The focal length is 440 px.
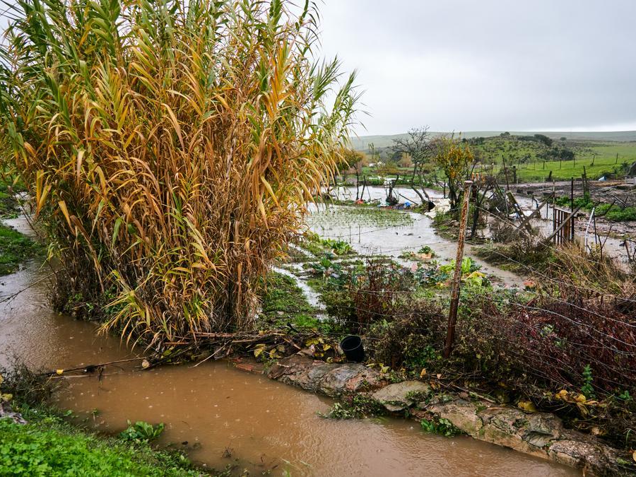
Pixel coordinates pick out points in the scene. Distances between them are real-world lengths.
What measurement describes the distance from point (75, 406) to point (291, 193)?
3.24 metres

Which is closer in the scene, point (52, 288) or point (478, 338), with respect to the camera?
point (478, 338)

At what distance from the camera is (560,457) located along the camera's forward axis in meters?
3.48

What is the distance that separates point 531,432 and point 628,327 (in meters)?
1.45

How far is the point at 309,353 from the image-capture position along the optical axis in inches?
211

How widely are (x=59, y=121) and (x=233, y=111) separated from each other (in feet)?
6.43

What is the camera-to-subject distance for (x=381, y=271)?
21.3 feet

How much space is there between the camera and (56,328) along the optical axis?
6.43 metres

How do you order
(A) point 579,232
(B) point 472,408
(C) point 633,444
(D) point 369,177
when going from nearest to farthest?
(C) point 633,444 → (B) point 472,408 → (A) point 579,232 → (D) point 369,177

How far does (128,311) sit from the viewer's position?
18.3 ft

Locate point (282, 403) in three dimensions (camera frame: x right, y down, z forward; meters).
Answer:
(-0.37, 1.74, 4.62)

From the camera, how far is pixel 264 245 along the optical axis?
18.1ft

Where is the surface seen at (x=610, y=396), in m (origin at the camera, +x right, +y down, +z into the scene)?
(2.44, 1.32, 3.59)

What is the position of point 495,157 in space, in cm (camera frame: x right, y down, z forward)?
(1859, -845, 4540)

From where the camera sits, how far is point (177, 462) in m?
3.62

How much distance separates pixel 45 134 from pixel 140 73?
1.45 m

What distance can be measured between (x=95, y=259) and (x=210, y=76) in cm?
265

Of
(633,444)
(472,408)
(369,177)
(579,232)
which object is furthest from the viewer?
(369,177)

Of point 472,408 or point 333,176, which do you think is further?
point 333,176

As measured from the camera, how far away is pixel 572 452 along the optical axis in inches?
136

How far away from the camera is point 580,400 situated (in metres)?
3.66

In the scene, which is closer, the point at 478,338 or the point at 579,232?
the point at 478,338

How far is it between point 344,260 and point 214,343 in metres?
5.58
